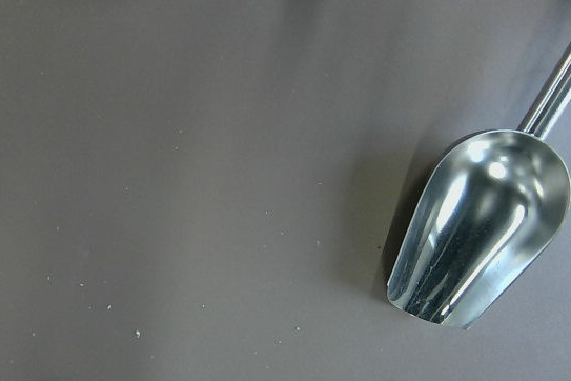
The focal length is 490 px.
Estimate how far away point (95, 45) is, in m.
0.332
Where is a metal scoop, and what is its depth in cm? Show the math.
Location: (492, 205)
Edges: (475, 135), (563, 218)
Size in pixels = √((563 - 475)² + (218 - 135)²) = 121 px
Actual size ≈ 8.3 cm
Distance = focal length × actual size / size in pixels = 490 × 8.3 / 121 = 33.6 cm
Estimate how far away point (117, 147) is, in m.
0.336
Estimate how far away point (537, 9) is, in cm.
36.4
